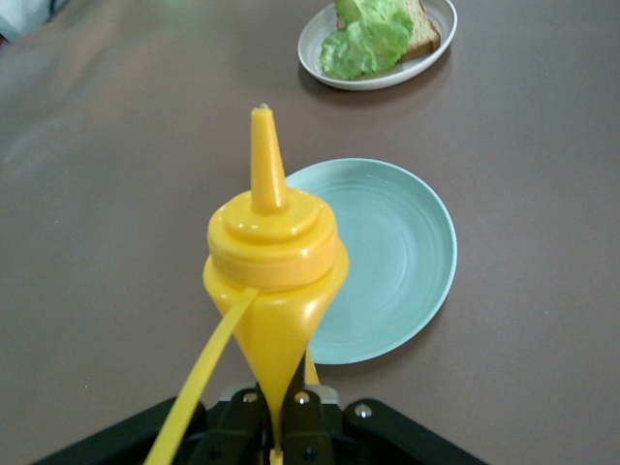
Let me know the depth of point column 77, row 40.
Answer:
Close to 74.3 centimeters.
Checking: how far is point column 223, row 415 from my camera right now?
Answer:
11.0 centimeters or so.
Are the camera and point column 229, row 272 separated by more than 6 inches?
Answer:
Nope.
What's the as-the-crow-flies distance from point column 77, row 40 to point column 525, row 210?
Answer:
Around 85.9 centimeters, point to point.
